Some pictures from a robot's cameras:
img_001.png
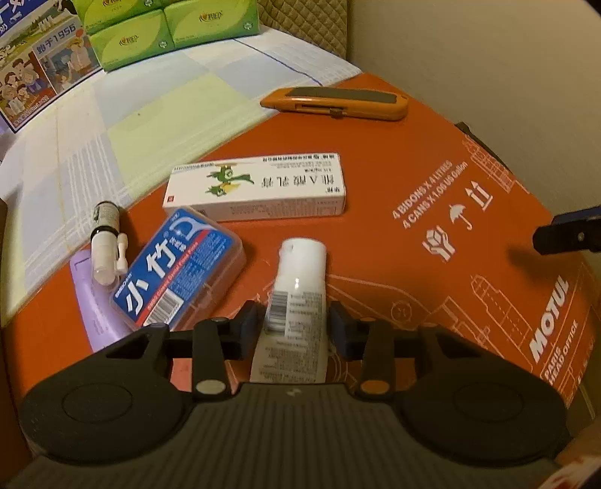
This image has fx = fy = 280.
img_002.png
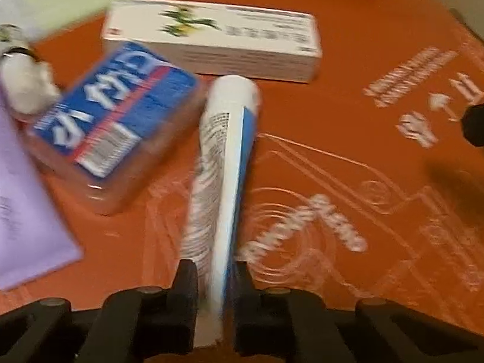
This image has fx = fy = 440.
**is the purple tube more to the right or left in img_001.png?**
Left

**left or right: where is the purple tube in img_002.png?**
Left

